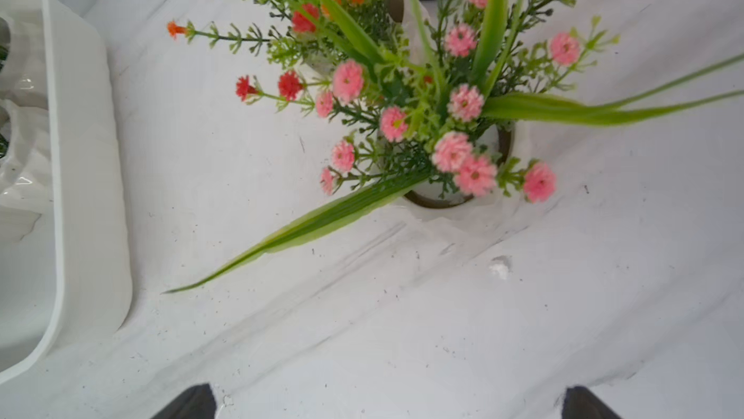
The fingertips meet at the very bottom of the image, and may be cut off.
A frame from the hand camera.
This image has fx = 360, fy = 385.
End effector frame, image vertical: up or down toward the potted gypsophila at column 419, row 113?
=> Up in the wrist-cam view.
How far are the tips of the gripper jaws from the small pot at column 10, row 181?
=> I estimate 374 mm.
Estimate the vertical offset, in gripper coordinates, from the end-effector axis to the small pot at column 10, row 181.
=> It's 29 mm down in the gripper's frame.
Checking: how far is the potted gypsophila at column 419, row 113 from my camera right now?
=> The potted gypsophila at column 419, row 113 sits about 110 mm away.
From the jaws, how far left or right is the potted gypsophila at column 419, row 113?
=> Approximately 9 mm right.
